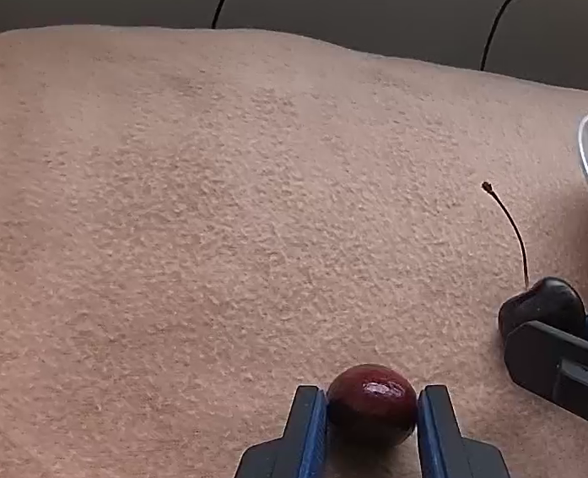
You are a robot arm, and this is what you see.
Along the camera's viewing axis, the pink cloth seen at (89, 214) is 15.9 cm out.
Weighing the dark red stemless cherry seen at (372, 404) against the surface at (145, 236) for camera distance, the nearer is the dark red stemless cherry seen at (372, 404).
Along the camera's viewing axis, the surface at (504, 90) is 27.9 cm out.
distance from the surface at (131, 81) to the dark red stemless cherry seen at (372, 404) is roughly 16.8 cm
